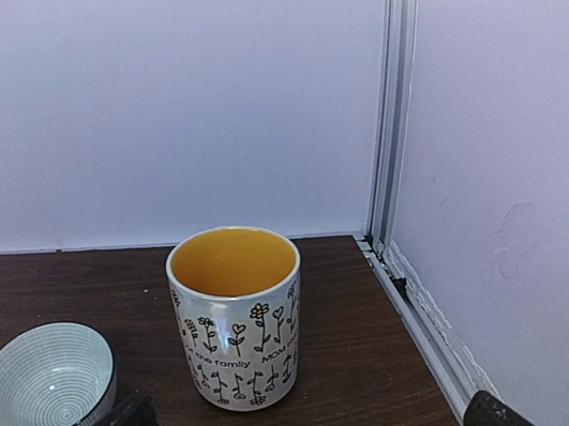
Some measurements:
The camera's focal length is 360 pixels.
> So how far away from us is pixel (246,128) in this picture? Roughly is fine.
45 centimeters.
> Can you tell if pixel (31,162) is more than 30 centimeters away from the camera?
Yes
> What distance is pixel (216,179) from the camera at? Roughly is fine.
Depth: 48 centimeters.
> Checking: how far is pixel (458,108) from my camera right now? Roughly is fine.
Close to 33 centimeters.
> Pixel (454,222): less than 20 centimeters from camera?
No
